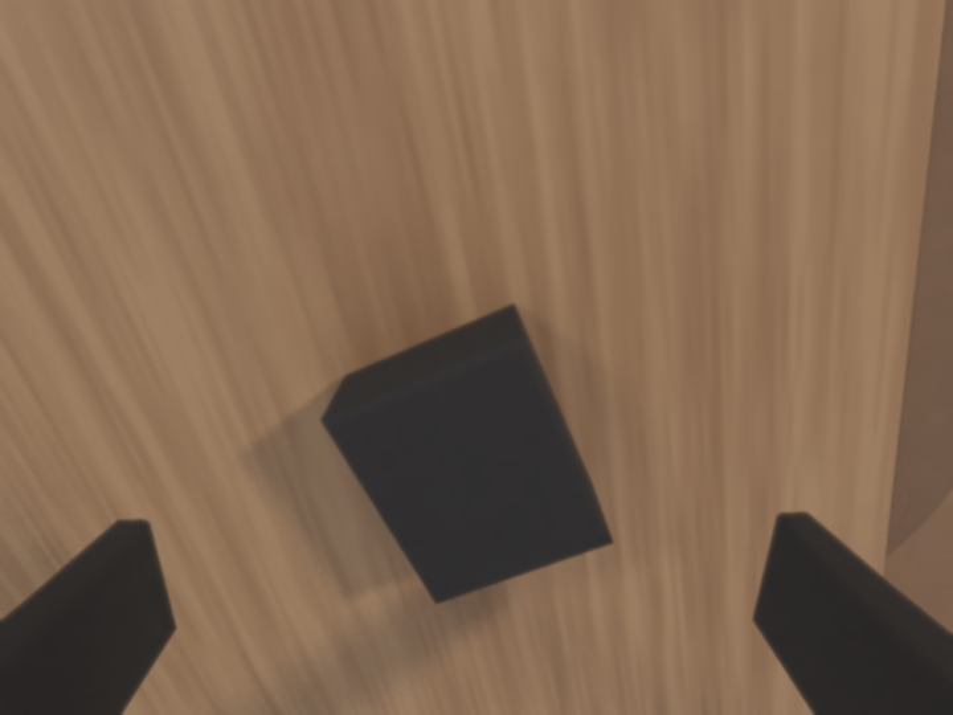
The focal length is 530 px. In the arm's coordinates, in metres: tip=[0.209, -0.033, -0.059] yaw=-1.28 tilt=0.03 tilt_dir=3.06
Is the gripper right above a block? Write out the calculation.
Block: pixel (469, 457)
Spot straight below the gripper: (468, 508)
Gap right in the image ≈ 0.001 m
Gap up in the image ≈ 0.012 m
Image right, in the arm's axes = (cos(yaw), sin(yaw)) = (cos(-1.28), sin(-1.28)) = (0.287, -0.958)
Image up, in the arm's axes = (-sin(yaw), cos(yaw)) = (0.958, 0.287)
Move = gap right · image right + gap up · image up = 0.001 · (0.287, -0.958) + 0.012 · (0.958, 0.287) = (0.012, 0.002) m
New position = tip + move = (0.209, -0.033) + (0.012, 0.002) = (0.221, -0.031) m
Length of the move = √(0.012² + 0.002²) = 0.012 m
Lined up (within 0.02 m)? 0.012 < 0.02, so yes
